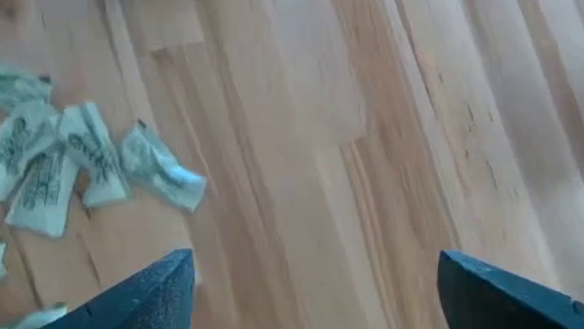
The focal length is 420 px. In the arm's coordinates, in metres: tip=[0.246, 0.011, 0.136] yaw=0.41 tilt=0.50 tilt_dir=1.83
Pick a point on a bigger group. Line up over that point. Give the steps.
Bigger group: at (29, 153)
Where the gripper would land: (277, 257)
Error right in the picture ~ -0.142 m
Error up in the picture ~ 0.057 m
Picture right, in the arm's axes = (cos(yaw), sin(yaw)) = (cos(0.41), sin(0.41)) = (0.917, 0.399)
Picture up, in the arm's axes = (-sin(yaw), cos(yaw)) = (-0.399, 0.917)
Move = error right * picture right + error up * picture up = -0.142 * (0.917, 0.399) + 0.057 * (-0.399, 0.917) = (-0.153, -0.004) m
Goal = tip + move = (0.246, 0.011) + (-0.153, -0.004) = (0.093, 0.007) m
Distance to move = sqrt((-0.153)**2 + (-0.004)**2) = 0.153 m
Lined up before moving (within 0.02 m)? 0.153 >= 0.02, so no
